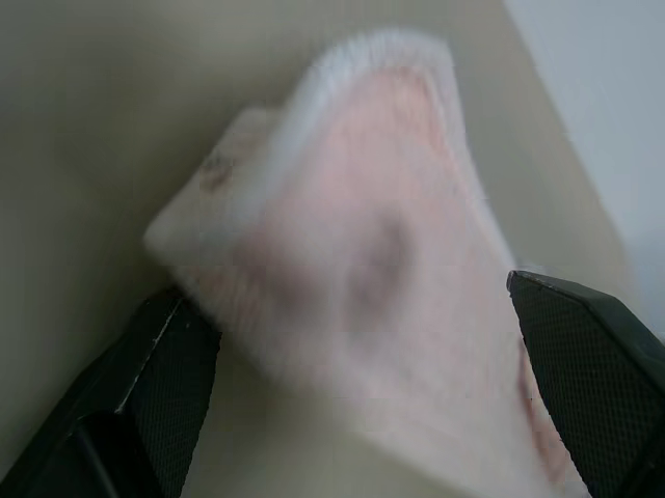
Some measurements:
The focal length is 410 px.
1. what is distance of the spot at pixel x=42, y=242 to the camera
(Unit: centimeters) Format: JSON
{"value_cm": 7.1}
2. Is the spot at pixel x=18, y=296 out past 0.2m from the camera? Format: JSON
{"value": false}
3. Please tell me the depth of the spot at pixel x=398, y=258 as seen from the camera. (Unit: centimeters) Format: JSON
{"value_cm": 12.3}
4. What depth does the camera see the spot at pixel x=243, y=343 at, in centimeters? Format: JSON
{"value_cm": 7.7}
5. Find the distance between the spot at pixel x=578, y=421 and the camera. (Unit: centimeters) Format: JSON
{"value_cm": 7.3}
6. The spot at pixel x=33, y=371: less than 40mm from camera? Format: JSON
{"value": false}
